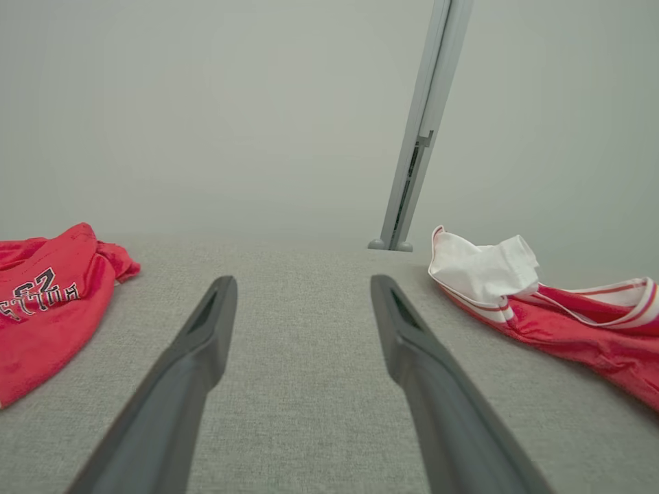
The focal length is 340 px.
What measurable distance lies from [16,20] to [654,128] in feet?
4.452

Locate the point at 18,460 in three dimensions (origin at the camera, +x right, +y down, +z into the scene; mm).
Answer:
(-173, 119, 165)

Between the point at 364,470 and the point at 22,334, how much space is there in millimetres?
257

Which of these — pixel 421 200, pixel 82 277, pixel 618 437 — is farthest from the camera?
pixel 421 200

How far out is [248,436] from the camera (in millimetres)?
197

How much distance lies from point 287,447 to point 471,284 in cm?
22.3

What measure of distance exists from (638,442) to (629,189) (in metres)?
0.859

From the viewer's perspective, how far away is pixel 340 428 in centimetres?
21.1

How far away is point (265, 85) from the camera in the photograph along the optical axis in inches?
26.76

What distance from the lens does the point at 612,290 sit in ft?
1.036

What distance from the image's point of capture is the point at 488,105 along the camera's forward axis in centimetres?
73.2

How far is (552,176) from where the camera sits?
818mm

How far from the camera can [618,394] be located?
270 mm

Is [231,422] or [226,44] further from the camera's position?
[226,44]

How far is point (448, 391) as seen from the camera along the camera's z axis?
65 millimetres

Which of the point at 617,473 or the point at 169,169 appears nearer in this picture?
the point at 617,473

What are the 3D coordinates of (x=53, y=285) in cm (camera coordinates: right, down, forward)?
(-24.6, 3.4, 28.1)

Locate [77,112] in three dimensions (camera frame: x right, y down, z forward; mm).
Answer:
(-518, -278, 663)

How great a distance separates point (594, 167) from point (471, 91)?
1.215 ft

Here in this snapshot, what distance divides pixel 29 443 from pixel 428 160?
0.785 metres

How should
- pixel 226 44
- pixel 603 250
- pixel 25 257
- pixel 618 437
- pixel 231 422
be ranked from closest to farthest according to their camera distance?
1. pixel 231 422
2. pixel 618 437
3. pixel 25 257
4. pixel 226 44
5. pixel 603 250

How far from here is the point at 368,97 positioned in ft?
2.329

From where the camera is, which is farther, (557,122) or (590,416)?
(557,122)
